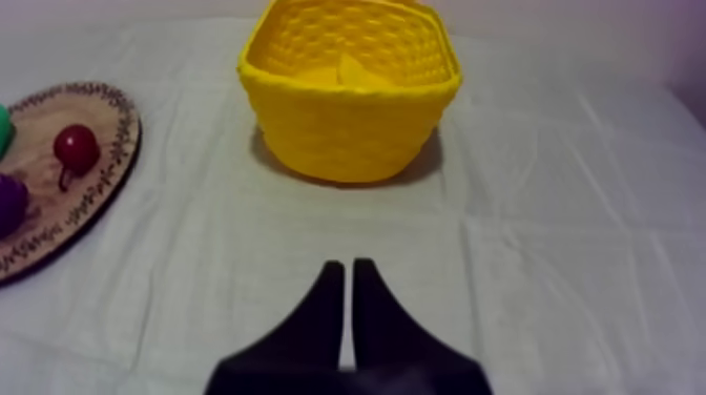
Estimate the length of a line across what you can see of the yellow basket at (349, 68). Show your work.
True size ≈ 16.0 cm
Opposite edges: (247, 91), (456, 91)
Size in the image = 456 - 247 = 209 px
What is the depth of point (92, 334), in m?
0.236
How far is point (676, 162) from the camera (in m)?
0.469
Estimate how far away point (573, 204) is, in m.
0.382
